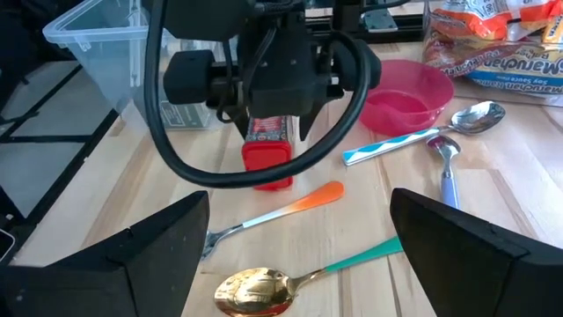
> Estimate the distance from the fingertips to the noodle packet located at (501, 61). Give it in centimetres. Number only.
39.6
> to point at the gold-bowled spoon located at (263, 289) how must the gripper move in left right and up down
Give it in centimetres. Number only. Count left and down as positive.
2.4, 11.9
> What's the distance from the claw tips to the orange-handled spoon located at (290, 207)? Give it in centimetres. Number only.
18.7
> How far left/right must the TCP travel to sit in line with the pink bowl located at (406, 95)? Give it in centimetres. Number only. Count left as positive.
-16.5
> How far must you still advance to be level with the pink bowl located at (406, 95)? Give it in centimetres. Number only.
30.9
> Along the gripper's pointing direction, would the striped teal-and-white handle located at (392, 144) lie beyond a 9.3 centimetres advance?
yes
> Quick one: depth of the gold-bowled spoon located at (263, 289)? Give it in centimetres. Number only.
22.3
> Camera view: the striped teal-and-white handle located at (392, 144) left or right of the gripper?
right
